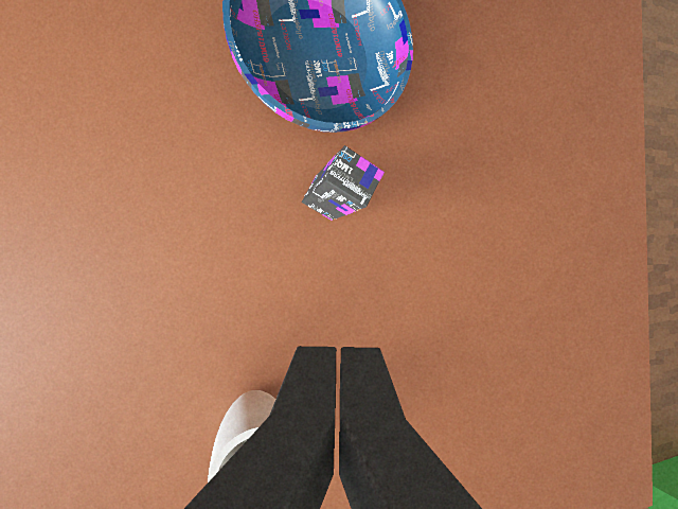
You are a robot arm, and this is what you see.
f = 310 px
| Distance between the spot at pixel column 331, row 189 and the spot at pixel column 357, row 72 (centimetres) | 14.2 centimetres |
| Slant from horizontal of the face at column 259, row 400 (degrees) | 83 degrees |
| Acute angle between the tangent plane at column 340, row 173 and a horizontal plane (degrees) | 0 degrees |
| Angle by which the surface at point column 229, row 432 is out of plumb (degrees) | 1 degree |
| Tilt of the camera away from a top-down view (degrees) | 18 degrees |
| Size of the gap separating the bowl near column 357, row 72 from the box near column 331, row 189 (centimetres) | 2.7 centimetres |
